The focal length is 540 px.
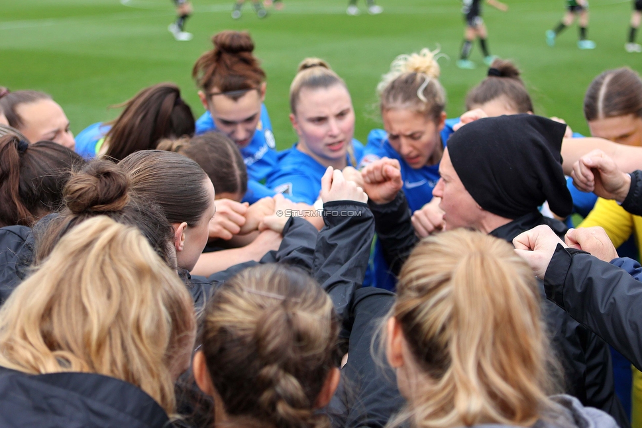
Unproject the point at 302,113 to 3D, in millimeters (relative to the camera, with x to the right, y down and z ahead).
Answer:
(-133, -720, 3860)

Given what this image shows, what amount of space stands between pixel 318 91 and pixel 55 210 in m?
2.03

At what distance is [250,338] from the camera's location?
50.8 inches

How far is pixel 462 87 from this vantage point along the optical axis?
10.6 m

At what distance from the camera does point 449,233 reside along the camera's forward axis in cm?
147

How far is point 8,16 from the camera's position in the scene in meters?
21.7

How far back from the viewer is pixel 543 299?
6.40 ft

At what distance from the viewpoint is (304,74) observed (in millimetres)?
3956

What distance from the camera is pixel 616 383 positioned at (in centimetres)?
263

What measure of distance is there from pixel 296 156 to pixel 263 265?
252 centimetres

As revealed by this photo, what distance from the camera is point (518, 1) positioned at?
25.3 meters

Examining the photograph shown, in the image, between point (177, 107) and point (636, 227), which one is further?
point (177, 107)

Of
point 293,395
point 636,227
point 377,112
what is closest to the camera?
point 293,395

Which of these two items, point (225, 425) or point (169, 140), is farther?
point (169, 140)

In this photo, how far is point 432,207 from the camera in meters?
3.13

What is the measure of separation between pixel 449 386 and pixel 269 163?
3614 mm

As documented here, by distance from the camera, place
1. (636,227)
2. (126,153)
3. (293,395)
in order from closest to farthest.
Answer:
(293,395)
(636,227)
(126,153)

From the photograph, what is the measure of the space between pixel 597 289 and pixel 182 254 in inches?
58.6

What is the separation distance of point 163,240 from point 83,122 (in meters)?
7.47

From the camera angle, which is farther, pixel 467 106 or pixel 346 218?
pixel 467 106

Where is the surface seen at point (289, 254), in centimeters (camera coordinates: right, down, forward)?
(-14, 18, 239)

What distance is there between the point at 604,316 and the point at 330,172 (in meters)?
1.24

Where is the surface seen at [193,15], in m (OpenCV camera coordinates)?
(-5.50, -8.57, 23.23)
